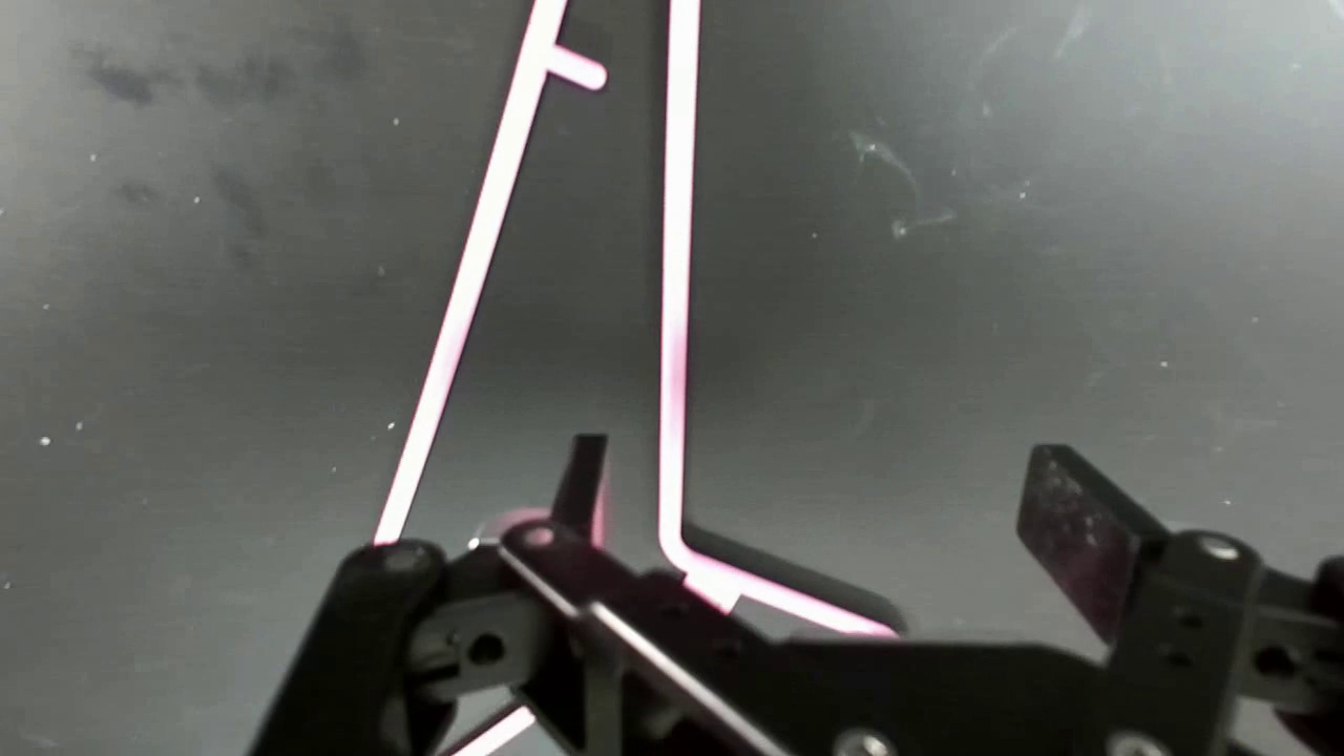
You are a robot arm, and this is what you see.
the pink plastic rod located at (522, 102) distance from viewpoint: 20.3 centimetres
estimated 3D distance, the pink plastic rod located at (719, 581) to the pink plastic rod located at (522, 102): 16.7 centimetres
